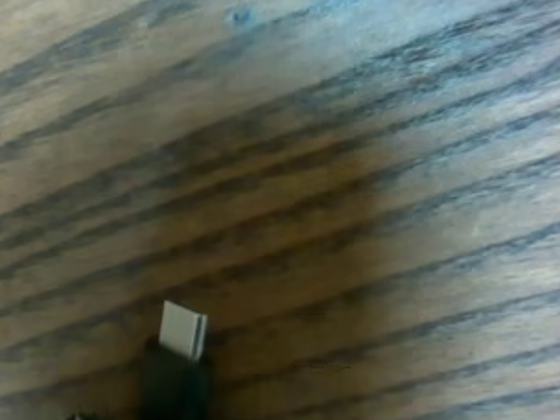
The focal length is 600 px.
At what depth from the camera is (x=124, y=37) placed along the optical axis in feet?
0.295

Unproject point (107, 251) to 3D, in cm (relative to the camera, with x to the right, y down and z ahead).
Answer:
(-2.8, 0.7, 9.4)

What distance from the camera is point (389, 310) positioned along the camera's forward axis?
0.310ft

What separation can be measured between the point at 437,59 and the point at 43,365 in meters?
0.078

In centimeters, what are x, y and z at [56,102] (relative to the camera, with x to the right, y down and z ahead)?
(-3.5, -1.7, 9.1)

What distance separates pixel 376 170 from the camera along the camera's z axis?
0.303 ft

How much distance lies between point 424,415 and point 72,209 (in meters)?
0.064

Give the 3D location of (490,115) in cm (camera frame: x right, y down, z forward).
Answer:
(2.9, -1.3, 9.1)

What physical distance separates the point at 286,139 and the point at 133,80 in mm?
25

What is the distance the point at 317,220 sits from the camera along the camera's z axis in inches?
3.66

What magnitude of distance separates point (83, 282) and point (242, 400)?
32mm

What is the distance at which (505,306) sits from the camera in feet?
0.310

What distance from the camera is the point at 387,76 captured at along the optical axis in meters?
0.091

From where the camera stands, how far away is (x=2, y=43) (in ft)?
0.295

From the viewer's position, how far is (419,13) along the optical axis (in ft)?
0.294

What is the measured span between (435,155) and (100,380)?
64mm

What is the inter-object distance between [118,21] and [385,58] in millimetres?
40

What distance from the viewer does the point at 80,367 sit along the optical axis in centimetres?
9.6
